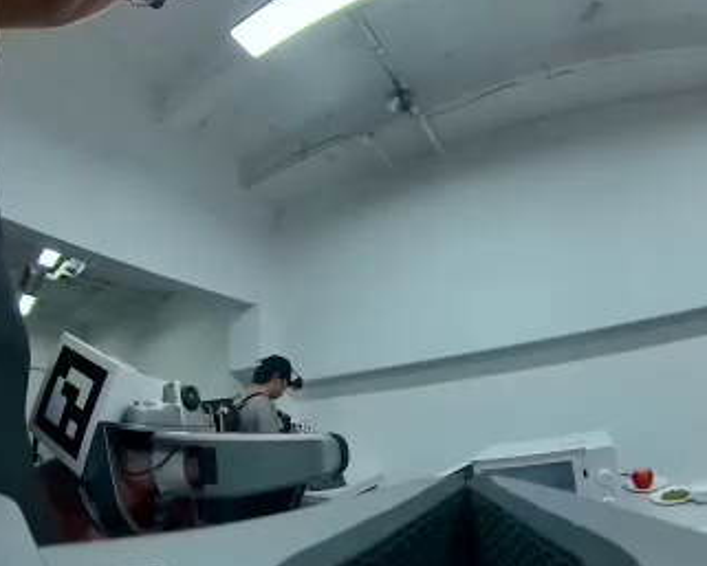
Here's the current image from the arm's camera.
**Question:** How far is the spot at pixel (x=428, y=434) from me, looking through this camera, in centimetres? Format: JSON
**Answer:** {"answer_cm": 208.0}

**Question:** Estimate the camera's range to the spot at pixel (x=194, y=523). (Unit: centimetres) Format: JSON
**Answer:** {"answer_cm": 19.1}

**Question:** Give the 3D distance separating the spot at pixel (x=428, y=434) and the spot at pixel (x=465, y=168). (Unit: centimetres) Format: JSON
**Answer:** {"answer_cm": 193.7}

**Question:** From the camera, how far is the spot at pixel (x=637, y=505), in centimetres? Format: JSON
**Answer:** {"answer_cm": 63.0}

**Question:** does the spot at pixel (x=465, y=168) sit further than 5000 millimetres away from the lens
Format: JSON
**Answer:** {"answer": false}

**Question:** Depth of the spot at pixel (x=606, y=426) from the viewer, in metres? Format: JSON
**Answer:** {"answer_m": 1.408}

